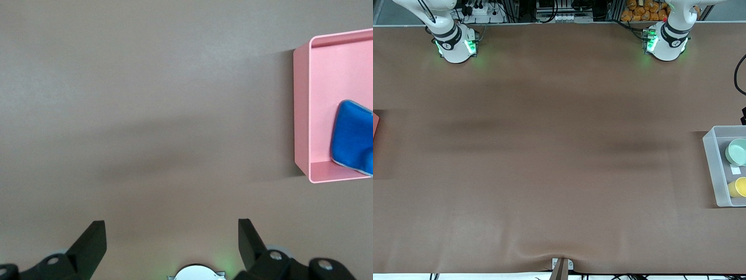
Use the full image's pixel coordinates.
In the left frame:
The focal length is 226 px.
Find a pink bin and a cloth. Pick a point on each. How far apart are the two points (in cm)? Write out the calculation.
Pink bin: at (303, 111), depth ≈ 52.0 cm
Cloth: at (352, 137), depth ≈ 55.8 cm
Difference across the image ≈ 15.6 cm
Depth difference = 55.8 − 52.0 = 3.8 cm
Straight-line distance = √(difference across the image² + depth difference²) = √(15.6² + 3.8²) = 16.1 cm
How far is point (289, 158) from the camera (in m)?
0.62
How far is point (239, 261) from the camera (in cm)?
70.6
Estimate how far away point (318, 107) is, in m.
0.58
